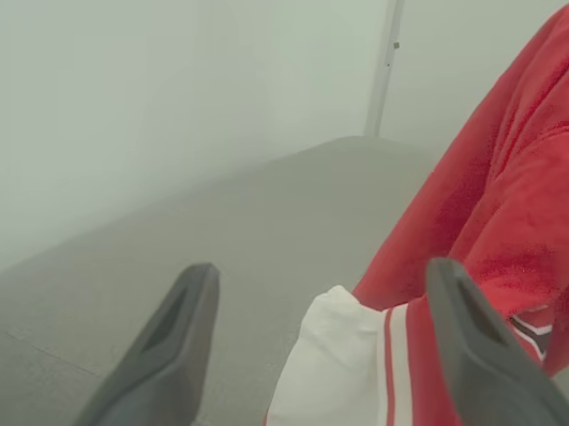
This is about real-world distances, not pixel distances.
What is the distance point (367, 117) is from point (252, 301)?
1247 mm

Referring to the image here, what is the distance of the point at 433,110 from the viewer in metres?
1.507

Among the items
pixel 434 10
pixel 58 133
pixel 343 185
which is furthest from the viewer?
pixel 434 10

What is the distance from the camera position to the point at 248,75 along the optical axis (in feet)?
3.538

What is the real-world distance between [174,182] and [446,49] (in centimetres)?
90.2

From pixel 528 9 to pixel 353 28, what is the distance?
0.462 meters

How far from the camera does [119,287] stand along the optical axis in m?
0.514

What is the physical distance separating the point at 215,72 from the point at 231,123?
132 millimetres

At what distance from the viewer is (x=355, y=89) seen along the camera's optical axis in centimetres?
159.4

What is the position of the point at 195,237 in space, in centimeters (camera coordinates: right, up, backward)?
(-10.2, -2.8, -61.9)

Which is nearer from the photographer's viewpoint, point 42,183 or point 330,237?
point 330,237

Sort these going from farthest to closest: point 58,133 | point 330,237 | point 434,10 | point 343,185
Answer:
point 434,10
point 343,185
point 58,133
point 330,237

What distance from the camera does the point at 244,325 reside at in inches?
18.28

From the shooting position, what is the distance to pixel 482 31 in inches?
54.58

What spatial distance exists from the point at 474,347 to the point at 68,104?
74.1 centimetres

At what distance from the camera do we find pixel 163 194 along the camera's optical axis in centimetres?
96.1

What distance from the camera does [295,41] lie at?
118.9cm

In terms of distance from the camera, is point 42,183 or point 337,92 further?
point 337,92

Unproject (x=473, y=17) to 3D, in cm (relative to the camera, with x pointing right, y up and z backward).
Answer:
(51.4, 53.3, -139.0)

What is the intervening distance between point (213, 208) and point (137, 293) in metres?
0.227

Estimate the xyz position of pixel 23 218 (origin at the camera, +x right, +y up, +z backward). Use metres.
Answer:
(-0.347, -0.008, -0.724)

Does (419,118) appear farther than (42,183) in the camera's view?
Yes

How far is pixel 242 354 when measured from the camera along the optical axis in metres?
0.433
